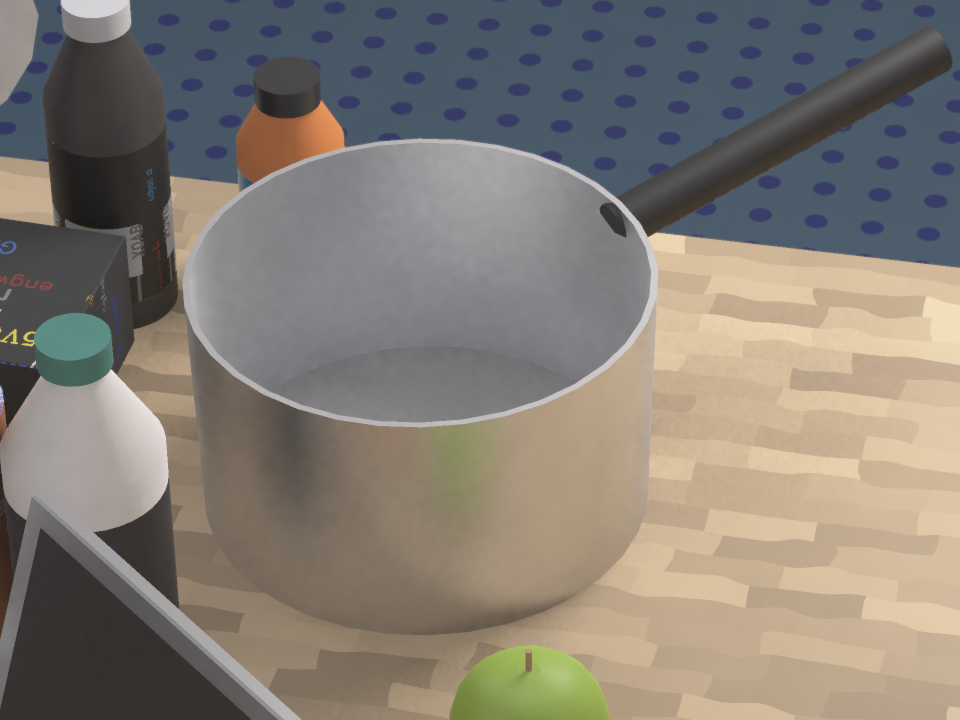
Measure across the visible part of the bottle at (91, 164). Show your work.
Physical span ≈ 5.4 cm
Endpoints: (49, 168), (168, 159)
Span in pixels = √((168 − 49)² + (168 − 159)²) = 119 px
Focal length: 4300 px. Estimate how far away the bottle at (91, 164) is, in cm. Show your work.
Distance from the camera = focal length × physical span / span in pixels = 4300 × 5.4 / 119 = 195.1 cm
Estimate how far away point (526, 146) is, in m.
3.133
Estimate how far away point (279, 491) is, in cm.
177.7
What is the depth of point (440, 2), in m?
3.282
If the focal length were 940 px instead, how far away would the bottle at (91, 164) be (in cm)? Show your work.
Distance from the camera = focal length × physical span / span in pixels = 940 × 5.4 / 119 = 42.7 cm
